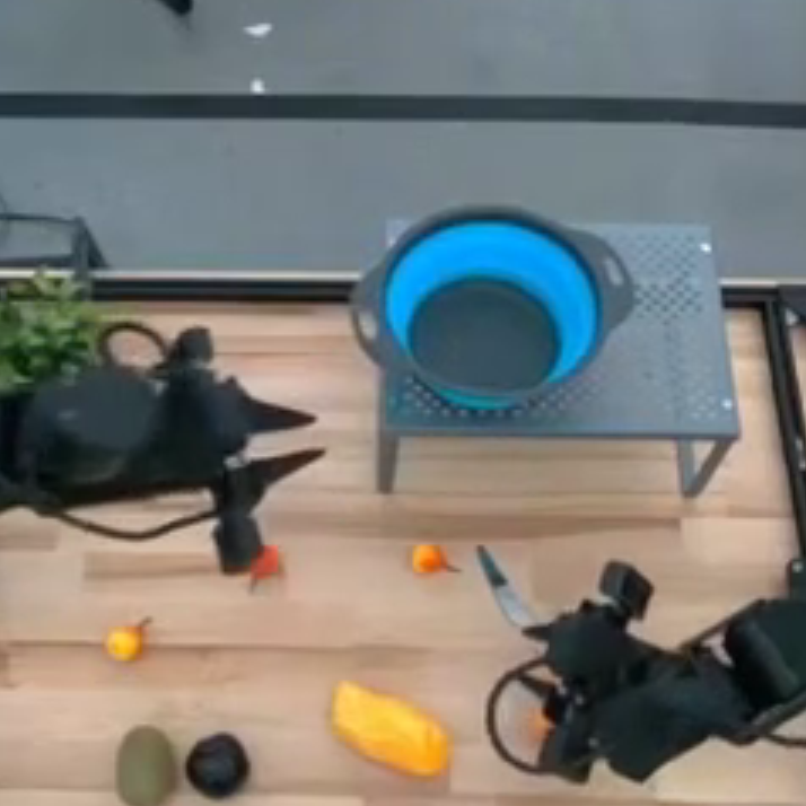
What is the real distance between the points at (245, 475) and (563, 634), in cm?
27.5
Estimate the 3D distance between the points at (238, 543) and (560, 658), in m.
0.26
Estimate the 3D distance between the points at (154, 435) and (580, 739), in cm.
41.1
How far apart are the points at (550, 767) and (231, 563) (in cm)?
30.4
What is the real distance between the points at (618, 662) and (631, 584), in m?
0.08
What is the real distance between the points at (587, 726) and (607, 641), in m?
0.08
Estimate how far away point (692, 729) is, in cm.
75.0
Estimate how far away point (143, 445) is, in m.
0.75
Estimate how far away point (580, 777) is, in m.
0.86
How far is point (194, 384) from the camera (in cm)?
73.0
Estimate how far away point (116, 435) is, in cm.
67.0
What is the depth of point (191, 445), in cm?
73.2
